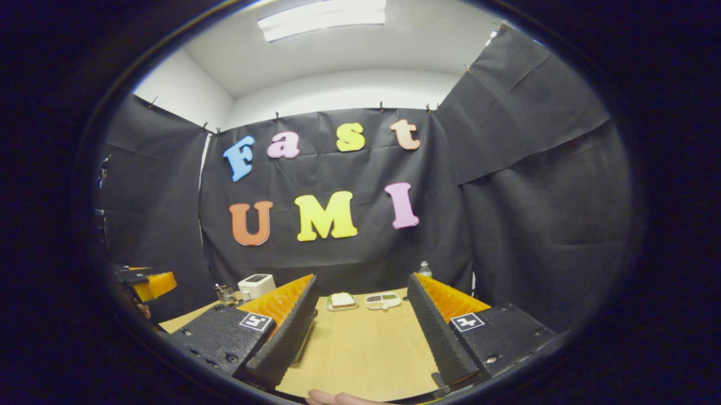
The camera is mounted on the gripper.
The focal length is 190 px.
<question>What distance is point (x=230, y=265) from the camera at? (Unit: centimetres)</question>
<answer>89 centimeters.</answer>
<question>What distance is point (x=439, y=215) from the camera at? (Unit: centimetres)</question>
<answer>107 centimeters.</answer>
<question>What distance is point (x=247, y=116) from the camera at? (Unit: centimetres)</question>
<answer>152 centimeters.</answer>
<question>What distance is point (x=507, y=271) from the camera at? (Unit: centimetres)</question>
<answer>65 centimeters.</answer>
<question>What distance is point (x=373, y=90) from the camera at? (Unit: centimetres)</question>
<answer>163 centimeters.</answer>
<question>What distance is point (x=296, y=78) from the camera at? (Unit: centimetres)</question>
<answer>174 centimeters.</answer>
